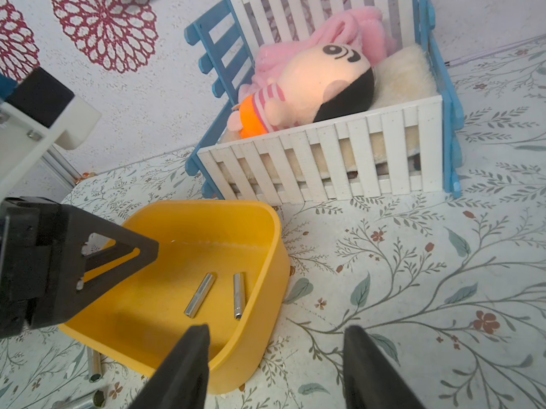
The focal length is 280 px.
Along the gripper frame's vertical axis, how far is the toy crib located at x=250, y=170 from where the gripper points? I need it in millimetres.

Down by 57 mm.

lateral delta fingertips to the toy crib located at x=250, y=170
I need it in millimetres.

Left by 31 mm.

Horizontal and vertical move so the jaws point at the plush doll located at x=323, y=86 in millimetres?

Right by 52 mm; up by 40 mm.

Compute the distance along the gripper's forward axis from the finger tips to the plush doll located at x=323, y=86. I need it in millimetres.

252 mm.

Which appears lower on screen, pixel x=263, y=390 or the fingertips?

Pixel x=263, y=390.

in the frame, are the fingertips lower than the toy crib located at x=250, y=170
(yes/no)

Yes.

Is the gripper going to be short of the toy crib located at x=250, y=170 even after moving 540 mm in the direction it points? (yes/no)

No.

